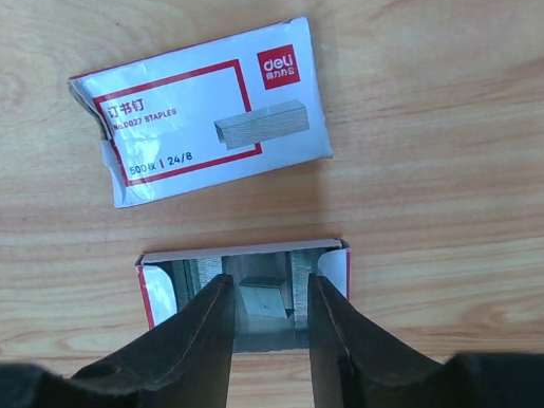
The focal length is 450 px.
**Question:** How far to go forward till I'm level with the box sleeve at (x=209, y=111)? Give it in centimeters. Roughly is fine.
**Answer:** 3 cm

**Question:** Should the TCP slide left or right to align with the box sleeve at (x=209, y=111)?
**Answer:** left

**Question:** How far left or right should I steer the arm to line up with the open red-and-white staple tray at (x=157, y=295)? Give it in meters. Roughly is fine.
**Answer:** left by 0.03 m

